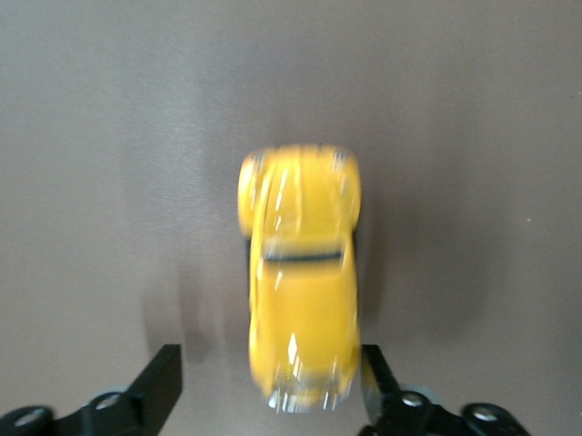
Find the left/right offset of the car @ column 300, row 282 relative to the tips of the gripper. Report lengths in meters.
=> 0.013 right
